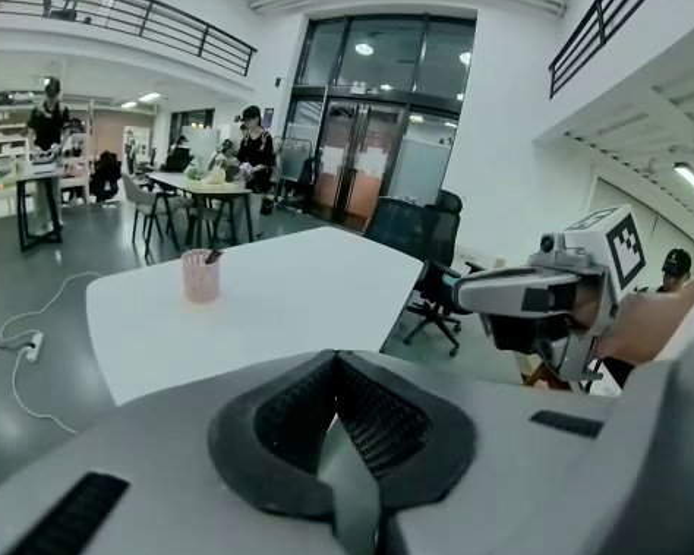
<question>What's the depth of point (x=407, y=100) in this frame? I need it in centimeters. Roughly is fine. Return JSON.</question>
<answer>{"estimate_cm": 313}</answer>
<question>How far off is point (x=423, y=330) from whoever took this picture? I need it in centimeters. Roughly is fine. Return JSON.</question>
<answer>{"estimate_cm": 195}</answer>
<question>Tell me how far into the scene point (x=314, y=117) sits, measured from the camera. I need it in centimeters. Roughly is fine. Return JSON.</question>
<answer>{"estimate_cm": 389}</answer>
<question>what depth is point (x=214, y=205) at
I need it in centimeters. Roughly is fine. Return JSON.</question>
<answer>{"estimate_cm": 214}</answer>
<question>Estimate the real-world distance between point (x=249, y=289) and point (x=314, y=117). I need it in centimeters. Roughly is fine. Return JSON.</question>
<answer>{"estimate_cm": 476}</answer>
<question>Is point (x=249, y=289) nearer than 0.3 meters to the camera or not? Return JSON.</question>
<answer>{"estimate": false}</answer>
